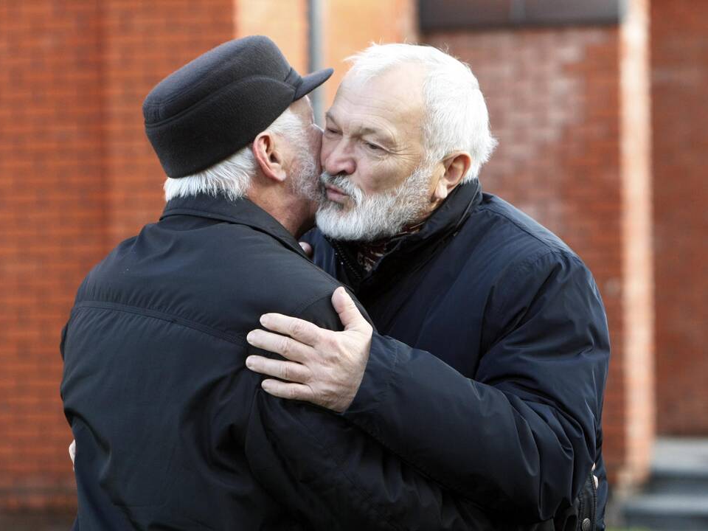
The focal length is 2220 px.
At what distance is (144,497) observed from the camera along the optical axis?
411cm

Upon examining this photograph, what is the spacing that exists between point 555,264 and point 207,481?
1.11 meters

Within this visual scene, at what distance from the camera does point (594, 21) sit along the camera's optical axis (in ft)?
44.4

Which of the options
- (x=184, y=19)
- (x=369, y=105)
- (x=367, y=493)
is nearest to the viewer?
(x=367, y=493)

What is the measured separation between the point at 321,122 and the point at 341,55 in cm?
268

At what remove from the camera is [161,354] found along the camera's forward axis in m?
4.16

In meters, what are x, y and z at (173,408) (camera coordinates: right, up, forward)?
(-0.33, -0.26, 4.10)

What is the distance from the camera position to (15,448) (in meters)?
11.5

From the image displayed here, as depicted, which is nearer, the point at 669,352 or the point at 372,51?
the point at 372,51

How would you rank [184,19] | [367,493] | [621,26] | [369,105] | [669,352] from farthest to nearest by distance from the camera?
[669,352] → [621,26] → [184,19] → [369,105] → [367,493]

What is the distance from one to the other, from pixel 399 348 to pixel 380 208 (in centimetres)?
106

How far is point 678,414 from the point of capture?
58.2 ft

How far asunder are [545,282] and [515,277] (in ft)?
0.22

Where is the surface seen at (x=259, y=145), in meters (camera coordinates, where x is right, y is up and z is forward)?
(-0.20, 0.25, 4.70)

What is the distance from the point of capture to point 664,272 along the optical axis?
58.2 feet

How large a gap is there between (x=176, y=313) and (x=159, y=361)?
10cm

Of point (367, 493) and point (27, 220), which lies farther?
point (27, 220)

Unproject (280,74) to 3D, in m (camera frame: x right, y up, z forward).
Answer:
(-0.16, 0.41, 4.79)

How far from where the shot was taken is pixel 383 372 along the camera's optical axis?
4140 millimetres

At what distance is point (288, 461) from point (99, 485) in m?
0.43

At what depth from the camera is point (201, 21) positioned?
34.0ft

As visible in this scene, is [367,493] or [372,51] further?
[372,51]

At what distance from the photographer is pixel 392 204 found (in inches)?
207
